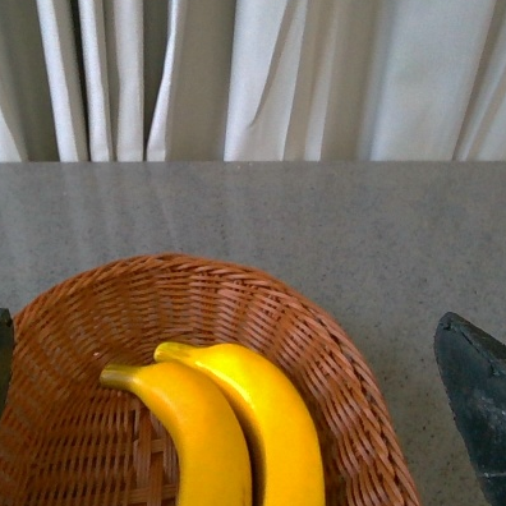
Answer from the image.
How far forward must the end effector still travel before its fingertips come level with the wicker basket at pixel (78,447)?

4.9 in or so.

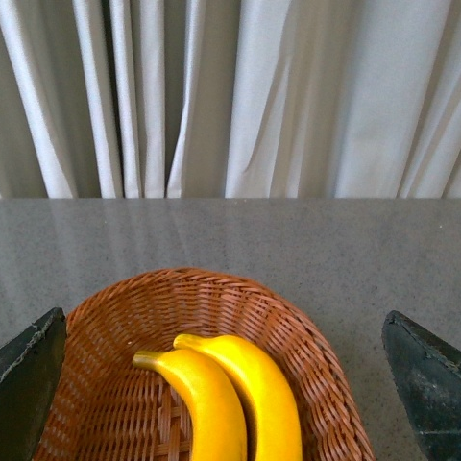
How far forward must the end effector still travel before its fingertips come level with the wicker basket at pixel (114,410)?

5.0 in or so.

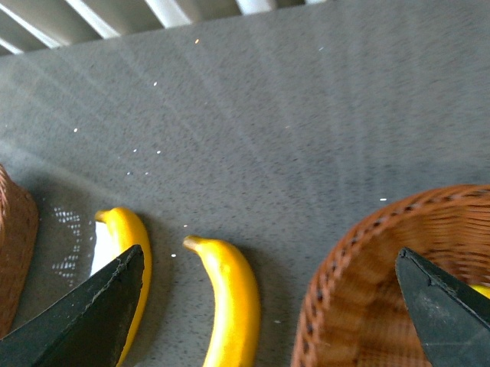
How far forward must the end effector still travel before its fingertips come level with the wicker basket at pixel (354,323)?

3.3 in or so.

